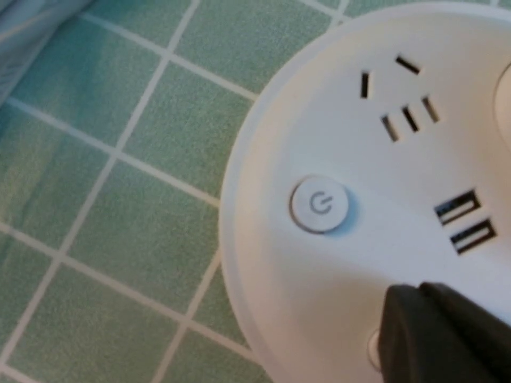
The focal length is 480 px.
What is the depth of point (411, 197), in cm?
13.3
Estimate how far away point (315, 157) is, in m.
0.137
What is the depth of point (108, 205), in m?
0.161
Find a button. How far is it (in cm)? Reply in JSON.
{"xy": [319, 204], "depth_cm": 13.3}
